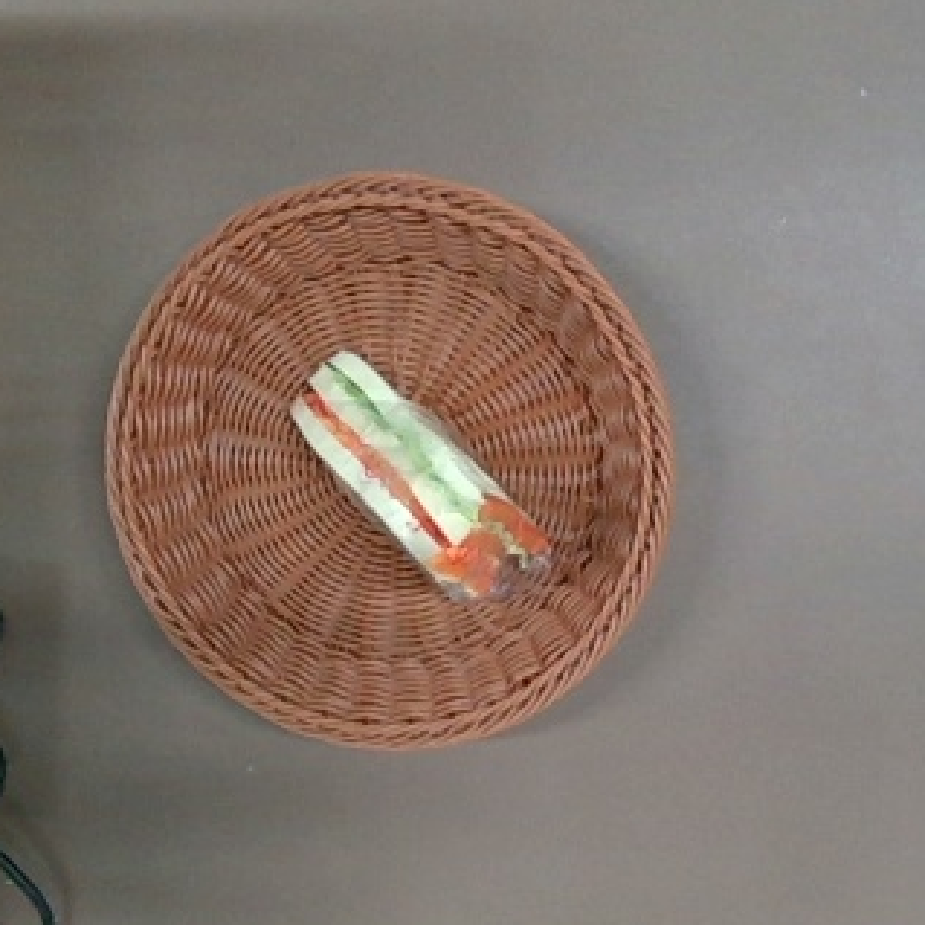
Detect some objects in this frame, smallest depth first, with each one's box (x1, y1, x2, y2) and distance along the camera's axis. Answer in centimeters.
1. wrapped sandwich: [290, 351, 551, 600], 53.5 cm
2. round wicker basket: [107, 174, 673, 748], 62.0 cm

